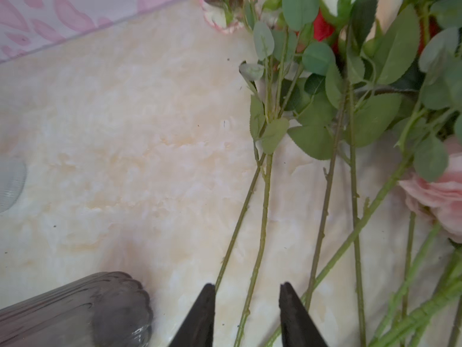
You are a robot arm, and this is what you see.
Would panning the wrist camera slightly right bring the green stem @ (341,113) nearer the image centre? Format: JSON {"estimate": "yes"}
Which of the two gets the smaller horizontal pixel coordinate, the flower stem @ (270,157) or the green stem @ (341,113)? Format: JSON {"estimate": "the flower stem"}
